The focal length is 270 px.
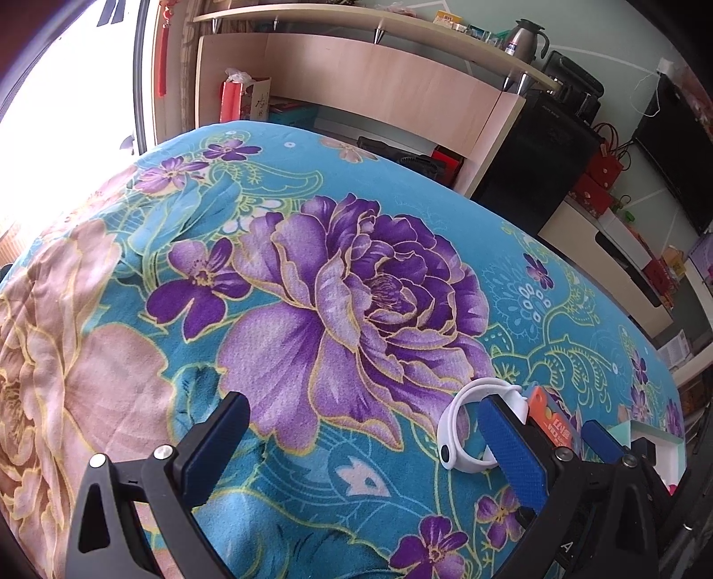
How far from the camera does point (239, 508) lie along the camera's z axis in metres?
0.092

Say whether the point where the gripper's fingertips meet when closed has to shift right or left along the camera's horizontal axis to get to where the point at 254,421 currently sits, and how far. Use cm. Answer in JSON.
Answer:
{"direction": "left", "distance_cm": 5.1}

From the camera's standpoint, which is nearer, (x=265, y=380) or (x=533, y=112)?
(x=265, y=380)

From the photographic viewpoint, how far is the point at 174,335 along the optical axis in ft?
0.415

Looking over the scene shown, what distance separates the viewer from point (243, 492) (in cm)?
9.7

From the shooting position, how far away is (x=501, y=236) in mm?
267

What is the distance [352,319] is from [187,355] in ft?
0.323

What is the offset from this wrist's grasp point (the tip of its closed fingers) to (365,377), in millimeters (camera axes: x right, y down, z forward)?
(2, 0, 18)

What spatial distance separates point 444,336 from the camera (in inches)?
7.04

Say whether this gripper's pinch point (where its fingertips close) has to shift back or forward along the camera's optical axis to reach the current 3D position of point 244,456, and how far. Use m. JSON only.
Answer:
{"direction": "back", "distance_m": 0.023}

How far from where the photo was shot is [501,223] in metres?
0.287

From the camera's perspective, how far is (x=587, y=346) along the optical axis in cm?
21.8

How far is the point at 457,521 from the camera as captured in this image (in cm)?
10.9

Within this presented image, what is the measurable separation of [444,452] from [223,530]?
0.379 feet

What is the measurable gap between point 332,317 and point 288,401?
5.6cm

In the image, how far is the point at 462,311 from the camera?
19.5 centimetres

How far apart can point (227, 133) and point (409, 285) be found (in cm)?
30.8

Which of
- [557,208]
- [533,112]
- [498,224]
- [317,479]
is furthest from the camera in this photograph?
[557,208]

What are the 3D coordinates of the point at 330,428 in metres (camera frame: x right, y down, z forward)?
(-0.015, 0.057, 0.127)

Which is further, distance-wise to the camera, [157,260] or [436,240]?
[436,240]

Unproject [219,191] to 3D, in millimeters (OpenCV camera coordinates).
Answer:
(-124, -108, 199)

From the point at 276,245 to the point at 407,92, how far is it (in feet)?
4.073

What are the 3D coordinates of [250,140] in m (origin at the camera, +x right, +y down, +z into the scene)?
(-0.136, -0.211, 0.264)

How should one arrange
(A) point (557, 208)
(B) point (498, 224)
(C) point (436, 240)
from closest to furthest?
(C) point (436, 240), (B) point (498, 224), (A) point (557, 208)

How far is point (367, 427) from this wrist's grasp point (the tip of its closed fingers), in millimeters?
23

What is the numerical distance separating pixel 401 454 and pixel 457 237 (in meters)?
0.201
